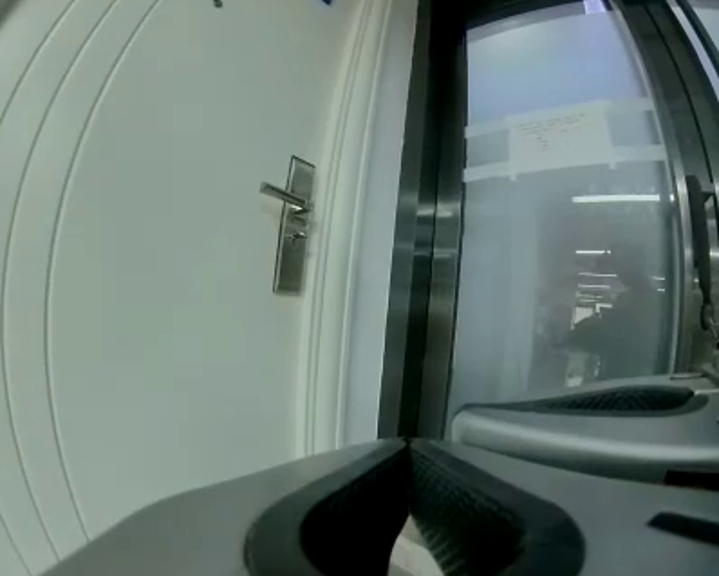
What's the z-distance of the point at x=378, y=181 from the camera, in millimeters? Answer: The depth is 823 millimeters.
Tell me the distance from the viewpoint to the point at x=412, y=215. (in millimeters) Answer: Its depth is about 869 millimeters.
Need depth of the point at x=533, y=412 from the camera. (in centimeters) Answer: The point at x=533, y=412 sits about 6.2 centimeters away.
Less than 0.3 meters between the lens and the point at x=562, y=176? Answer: No.
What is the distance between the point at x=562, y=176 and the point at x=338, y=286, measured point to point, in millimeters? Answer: Roughly 732 millimeters.
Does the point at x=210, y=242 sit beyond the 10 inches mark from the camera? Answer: Yes.
